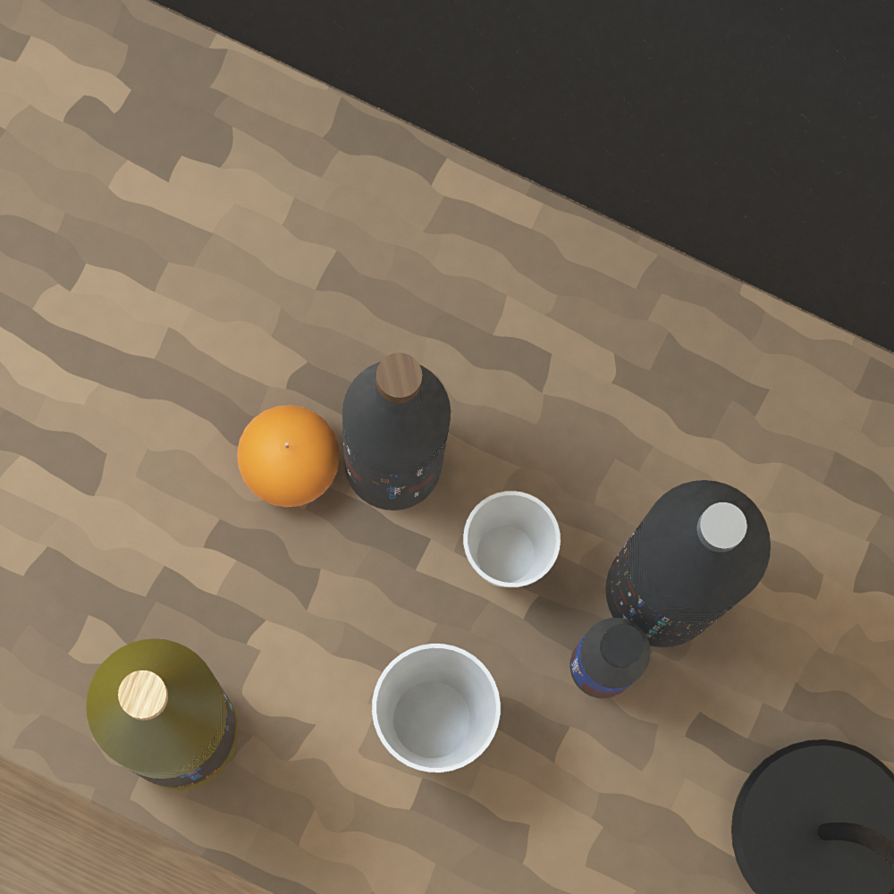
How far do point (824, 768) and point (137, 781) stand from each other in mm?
519

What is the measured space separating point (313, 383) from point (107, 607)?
23.5 cm

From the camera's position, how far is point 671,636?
1716 mm

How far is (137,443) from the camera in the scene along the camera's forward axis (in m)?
1.805

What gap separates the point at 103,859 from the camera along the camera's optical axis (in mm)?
2349

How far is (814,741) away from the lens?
1764 millimetres

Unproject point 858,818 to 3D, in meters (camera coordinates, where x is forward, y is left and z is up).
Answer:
(1.750, -0.310, -0.280)

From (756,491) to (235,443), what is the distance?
0.408 metres

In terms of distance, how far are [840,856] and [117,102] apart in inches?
32.09

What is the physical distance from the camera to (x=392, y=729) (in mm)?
1742

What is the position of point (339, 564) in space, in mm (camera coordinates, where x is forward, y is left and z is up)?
(1792, 83, -91)

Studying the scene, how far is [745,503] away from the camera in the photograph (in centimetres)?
155.8

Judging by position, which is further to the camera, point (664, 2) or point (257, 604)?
point (664, 2)

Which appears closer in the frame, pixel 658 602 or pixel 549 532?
pixel 658 602

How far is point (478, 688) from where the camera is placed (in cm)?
170.9

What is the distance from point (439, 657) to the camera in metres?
1.697
